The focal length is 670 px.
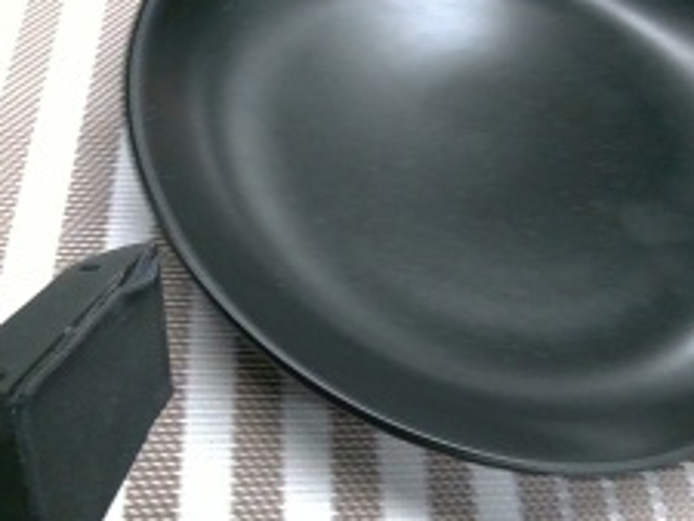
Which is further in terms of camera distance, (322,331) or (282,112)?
(282,112)

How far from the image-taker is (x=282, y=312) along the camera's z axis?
15.2 centimetres

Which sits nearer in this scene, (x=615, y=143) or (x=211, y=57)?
(x=211, y=57)

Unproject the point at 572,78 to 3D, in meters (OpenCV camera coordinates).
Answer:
(0.077, -0.062, 0.222)

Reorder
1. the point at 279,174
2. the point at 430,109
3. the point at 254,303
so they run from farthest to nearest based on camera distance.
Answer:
1. the point at 430,109
2. the point at 279,174
3. the point at 254,303

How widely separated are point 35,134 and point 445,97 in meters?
0.121

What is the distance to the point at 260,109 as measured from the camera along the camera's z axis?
191mm

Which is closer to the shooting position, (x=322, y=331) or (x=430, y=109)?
(x=322, y=331)

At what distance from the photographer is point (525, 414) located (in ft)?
0.504

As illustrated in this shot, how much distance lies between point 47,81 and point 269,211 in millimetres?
78

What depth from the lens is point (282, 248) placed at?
0.171 meters

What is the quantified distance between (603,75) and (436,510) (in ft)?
0.506

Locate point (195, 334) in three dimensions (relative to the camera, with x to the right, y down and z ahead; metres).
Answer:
(-0.037, 0.018, 0.167)

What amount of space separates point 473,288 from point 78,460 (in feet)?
0.412

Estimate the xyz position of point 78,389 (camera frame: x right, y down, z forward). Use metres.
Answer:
(-0.027, 0.013, 0.070)

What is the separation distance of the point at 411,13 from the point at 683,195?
108mm

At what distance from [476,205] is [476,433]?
74 millimetres

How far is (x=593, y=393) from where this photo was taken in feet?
0.540

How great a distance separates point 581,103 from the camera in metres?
0.218

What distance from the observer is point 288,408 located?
163mm

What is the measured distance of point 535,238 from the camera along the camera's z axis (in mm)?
191

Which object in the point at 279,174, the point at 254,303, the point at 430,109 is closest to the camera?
the point at 254,303

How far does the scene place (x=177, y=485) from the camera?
150mm
